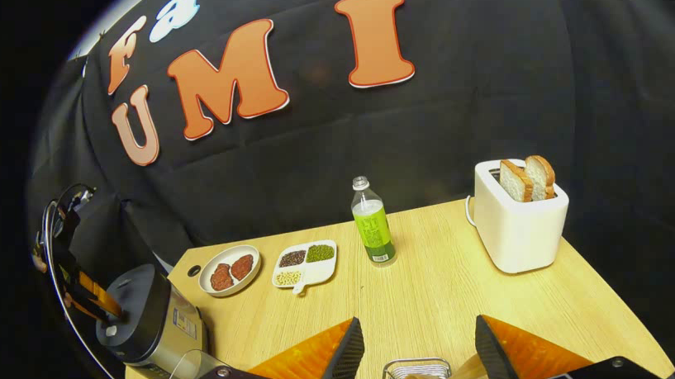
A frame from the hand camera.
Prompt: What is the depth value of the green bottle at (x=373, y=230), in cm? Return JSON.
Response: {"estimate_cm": 49.7}

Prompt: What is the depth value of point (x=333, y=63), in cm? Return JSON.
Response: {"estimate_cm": 60.5}

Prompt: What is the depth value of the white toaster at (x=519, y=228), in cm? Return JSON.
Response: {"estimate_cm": 32.6}

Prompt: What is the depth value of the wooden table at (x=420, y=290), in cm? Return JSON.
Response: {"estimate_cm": 42.5}

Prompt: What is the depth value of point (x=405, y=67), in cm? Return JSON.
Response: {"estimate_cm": 59.0}

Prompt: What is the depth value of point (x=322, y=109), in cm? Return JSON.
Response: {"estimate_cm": 66.2}

